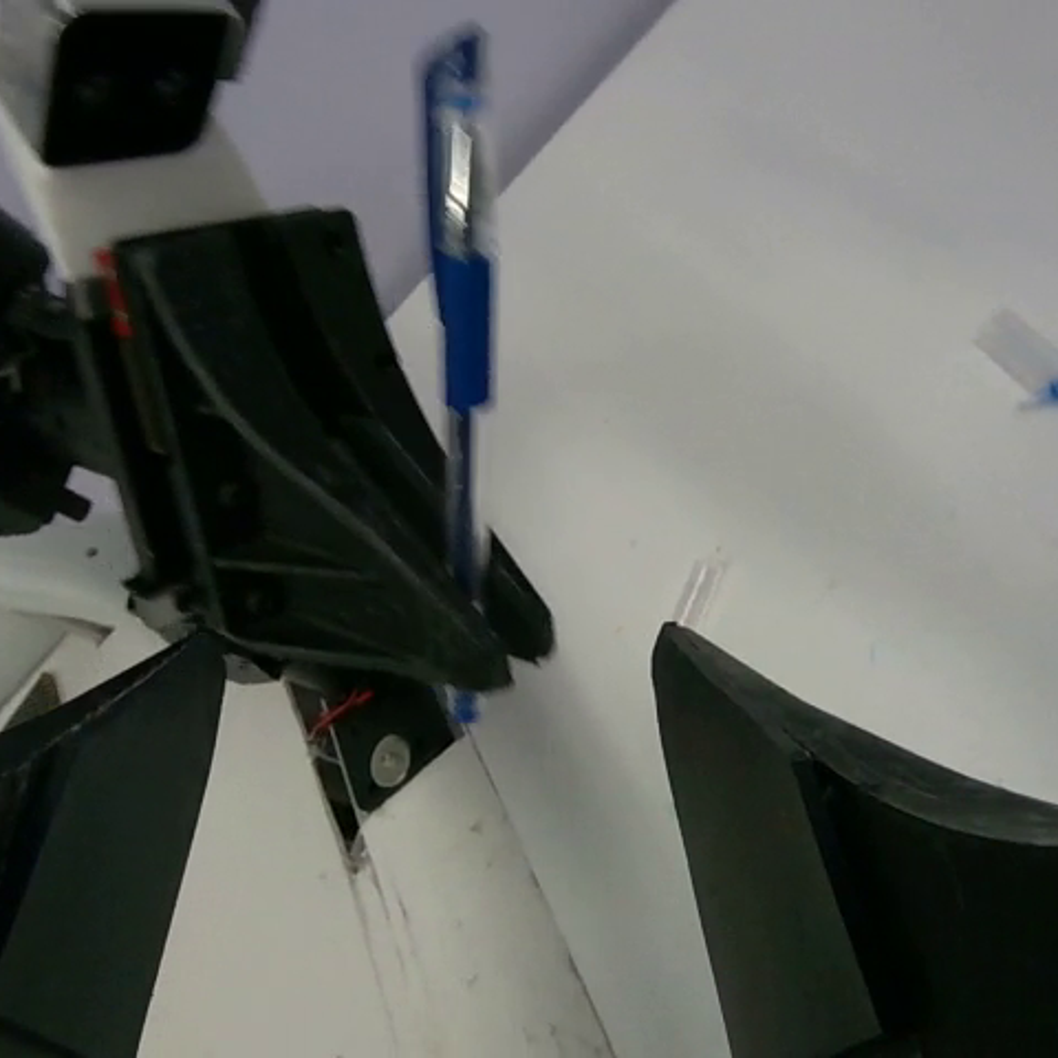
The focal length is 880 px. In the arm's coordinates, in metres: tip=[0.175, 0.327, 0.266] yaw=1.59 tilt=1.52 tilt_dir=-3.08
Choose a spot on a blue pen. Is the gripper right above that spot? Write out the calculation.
Blue pen: at (455, 76)
Where the gripper would land: (902, 901)
Offset right in the image ~ 0.046 m, after correcting for the viewing angle (in raw pixels, the point is left of the landing spot)
Offset up in the image ~ 0.060 m
Image right, in the arm's axes = (cos(yaw), sin(yaw)) = (cos(1.59), sin(1.59)) = (-0.019, 1.000)
Image up, in the arm's axes = (-sin(yaw), cos(yaw)) = (-1.000, -0.019)
Move = offset right * image right + offset up * image up = 0.046 * (-0.019, 1.000) + 0.060 * (-1.000, -0.019) = (-0.061, 0.045) m
Goal = tip + move = (0.175, 0.327) + (-0.061, 0.045) = (0.114, 0.372) m
Distance to move = sqrt((-0.061)**2 + 0.045**2) = 0.076 m
Lined up (within 0.02 m)? 0.076 >= 0.02, so no
